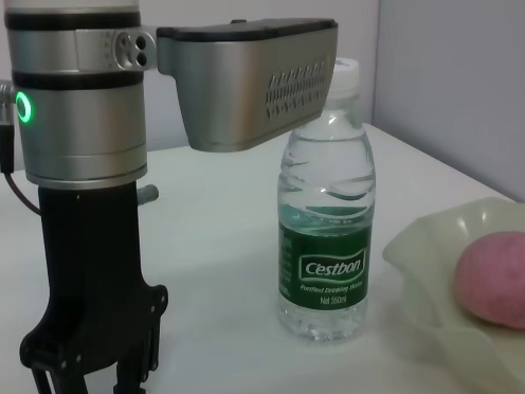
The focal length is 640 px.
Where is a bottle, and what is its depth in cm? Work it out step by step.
Pixel: (327, 217)
Endpoints: (277, 200), (374, 200)
Size in pixels = 374 - 277 = 97 px
Real size ≈ 5.8 cm
Distance from the camera = focal length × real size / size in pixels = 640 × 5.8 / 97 = 38.3 cm
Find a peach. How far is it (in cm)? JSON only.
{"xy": [496, 279], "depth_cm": 40.0}
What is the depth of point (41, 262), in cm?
55.5
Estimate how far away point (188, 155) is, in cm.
77.7
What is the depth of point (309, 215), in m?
0.383
